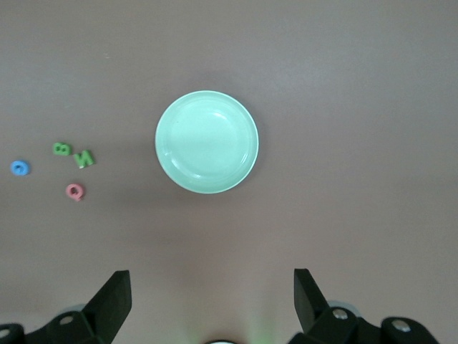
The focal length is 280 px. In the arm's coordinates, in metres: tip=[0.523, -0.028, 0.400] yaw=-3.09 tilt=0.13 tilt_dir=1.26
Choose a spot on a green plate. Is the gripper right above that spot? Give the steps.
Green plate: at (207, 142)
Spot straight below the gripper: (232, 156)
Offset right in the picture ~ -0.049 m
Offset up in the picture ~ 0.027 m
Picture right, in the arm's axes = (cos(yaw), sin(yaw)) = (cos(-3.09), sin(-3.09)) = (-0.999, -0.052)
Picture up, in the arm's axes = (-sin(yaw), cos(yaw)) = (0.052, -0.999)
Move = offset right * picture right + offset up * picture up = -0.049 * (-0.999, -0.052) + 0.027 * (0.052, -0.999) = (0.050, -0.024) m
Goal = tip + move = (0.523, -0.028) + (0.050, -0.024) = (0.573, -0.052) m
Length of the move = sqrt(0.050**2 + (-0.024)**2) = 0.055 m
Lined up (within 0.02 m)? 0.055 >= 0.02, so no
